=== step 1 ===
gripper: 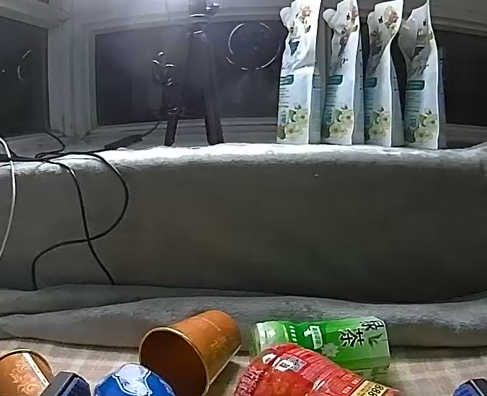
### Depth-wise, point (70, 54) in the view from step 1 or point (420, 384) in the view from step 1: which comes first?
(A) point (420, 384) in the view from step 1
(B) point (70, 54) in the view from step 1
A

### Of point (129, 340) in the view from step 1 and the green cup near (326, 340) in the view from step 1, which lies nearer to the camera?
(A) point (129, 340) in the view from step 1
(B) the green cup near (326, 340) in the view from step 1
B

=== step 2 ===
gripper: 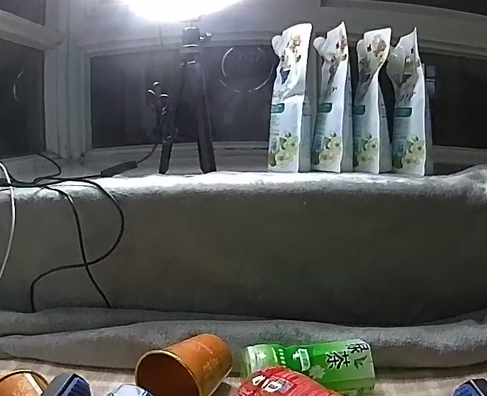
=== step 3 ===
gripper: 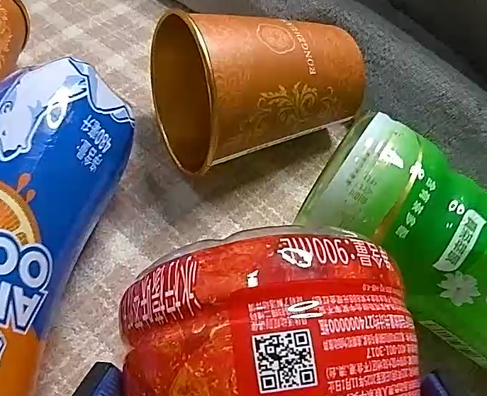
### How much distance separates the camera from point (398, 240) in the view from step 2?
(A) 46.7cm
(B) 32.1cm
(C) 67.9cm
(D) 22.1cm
A

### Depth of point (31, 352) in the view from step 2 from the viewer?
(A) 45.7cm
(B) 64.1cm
A

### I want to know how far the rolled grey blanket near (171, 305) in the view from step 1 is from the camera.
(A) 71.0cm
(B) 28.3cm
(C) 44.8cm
C

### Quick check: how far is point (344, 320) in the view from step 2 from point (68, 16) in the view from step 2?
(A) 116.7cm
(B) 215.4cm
A

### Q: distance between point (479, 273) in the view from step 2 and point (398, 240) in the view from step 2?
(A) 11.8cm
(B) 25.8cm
A

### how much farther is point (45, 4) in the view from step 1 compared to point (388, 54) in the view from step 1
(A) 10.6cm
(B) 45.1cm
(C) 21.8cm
B

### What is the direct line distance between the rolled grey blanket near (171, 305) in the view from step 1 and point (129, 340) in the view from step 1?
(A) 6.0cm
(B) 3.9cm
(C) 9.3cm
A

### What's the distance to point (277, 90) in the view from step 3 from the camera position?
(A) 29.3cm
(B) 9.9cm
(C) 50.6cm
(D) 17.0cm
D

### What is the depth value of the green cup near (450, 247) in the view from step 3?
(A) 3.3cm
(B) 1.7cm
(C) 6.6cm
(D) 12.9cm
D

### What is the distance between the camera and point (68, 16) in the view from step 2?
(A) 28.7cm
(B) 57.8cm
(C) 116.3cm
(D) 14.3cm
C

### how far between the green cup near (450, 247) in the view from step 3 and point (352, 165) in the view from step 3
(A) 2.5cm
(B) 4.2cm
B

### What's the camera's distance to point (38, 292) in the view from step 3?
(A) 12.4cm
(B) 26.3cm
A

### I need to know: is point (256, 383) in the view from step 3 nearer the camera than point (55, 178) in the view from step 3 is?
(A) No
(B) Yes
B

